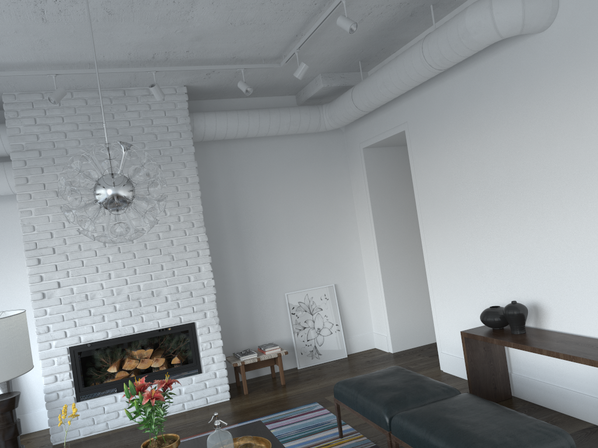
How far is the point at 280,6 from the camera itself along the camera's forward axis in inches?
147

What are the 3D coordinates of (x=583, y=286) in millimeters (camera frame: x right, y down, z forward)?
(1910, 421, 3475)

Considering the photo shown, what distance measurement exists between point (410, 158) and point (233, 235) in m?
2.16

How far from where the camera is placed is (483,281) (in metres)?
4.41

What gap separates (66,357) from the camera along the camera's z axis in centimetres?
473

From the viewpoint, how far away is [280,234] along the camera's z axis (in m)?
6.13

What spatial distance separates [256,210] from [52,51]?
277 cm

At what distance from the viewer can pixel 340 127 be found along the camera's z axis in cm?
647

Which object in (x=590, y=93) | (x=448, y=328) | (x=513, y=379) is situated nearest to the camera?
(x=590, y=93)

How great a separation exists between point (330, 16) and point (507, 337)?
9.07 feet

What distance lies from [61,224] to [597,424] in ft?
15.1

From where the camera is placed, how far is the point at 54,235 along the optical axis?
476 centimetres

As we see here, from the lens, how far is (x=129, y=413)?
2.67 m

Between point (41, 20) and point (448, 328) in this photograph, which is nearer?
point (41, 20)

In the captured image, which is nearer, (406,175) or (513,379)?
(513,379)

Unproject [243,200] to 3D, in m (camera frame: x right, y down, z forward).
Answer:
(-0.65, -0.27, 6.00)

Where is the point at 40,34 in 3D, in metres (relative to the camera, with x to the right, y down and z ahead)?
(-1.81, -1.33, 3.63)

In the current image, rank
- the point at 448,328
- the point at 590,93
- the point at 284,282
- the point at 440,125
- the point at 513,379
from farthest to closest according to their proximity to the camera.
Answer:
the point at 284,282
the point at 448,328
the point at 440,125
the point at 513,379
the point at 590,93

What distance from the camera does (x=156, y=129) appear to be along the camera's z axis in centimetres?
513

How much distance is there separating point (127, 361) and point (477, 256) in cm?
336

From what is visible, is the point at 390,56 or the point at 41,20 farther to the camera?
the point at 390,56

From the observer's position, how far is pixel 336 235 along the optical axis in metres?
6.38

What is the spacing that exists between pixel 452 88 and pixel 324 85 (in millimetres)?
1560
